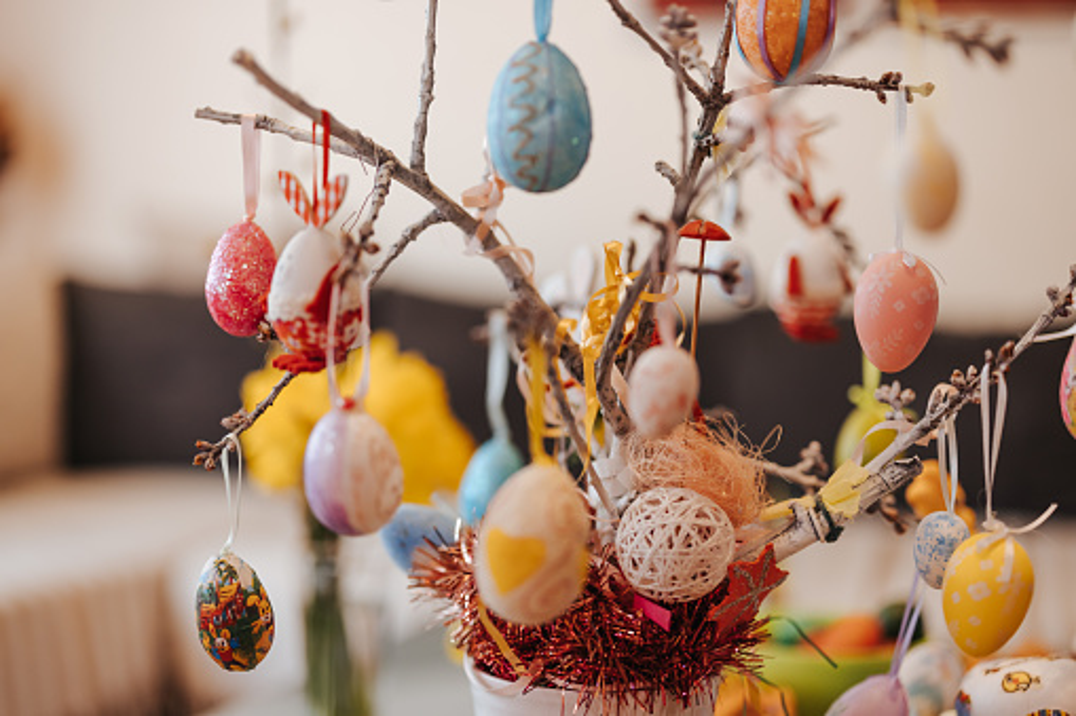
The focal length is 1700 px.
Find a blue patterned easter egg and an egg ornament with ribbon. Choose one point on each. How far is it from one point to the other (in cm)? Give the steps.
Blue patterned easter egg: pixel (538, 119), depth ≈ 65.5 cm
Egg ornament with ribbon: pixel (533, 545), depth ≈ 63.1 cm
Gap in the image plane ≈ 16.2 cm
Depth gap = 65.5 − 63.1 = 2.4 cm
Distance = √(gap in the image plane² + depth gap²) = √(16.2² + 2.4²) = 16.4 cm
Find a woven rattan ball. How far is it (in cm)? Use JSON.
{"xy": [675, 545], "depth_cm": 68.7}
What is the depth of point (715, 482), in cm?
74.7
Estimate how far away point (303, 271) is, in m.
0.659
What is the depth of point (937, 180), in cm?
89.0
